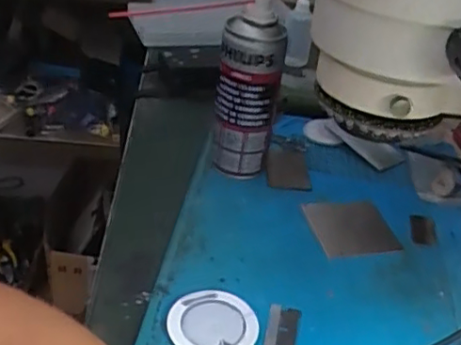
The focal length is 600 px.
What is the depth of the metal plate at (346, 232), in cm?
48.9
